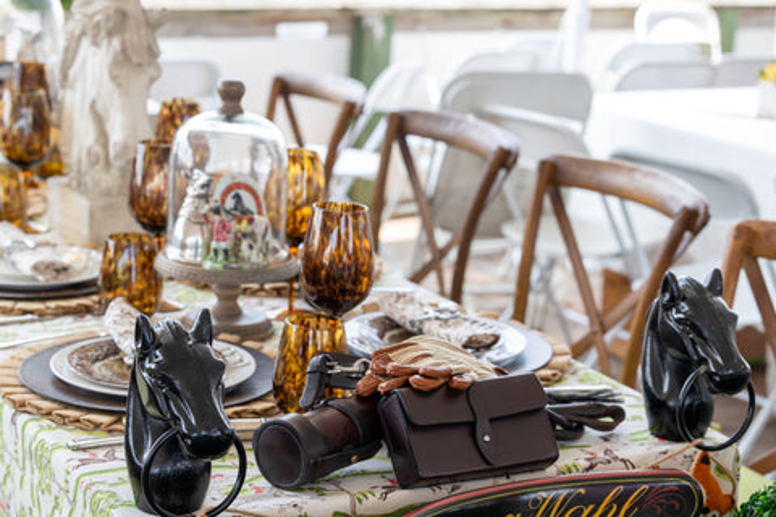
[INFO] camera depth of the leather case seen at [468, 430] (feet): 6.6
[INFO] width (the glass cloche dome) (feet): 0.6
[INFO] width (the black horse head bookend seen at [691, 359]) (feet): 0.4
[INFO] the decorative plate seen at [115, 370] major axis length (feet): 0.9
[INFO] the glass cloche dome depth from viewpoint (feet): 8.0
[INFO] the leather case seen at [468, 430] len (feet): 0.6
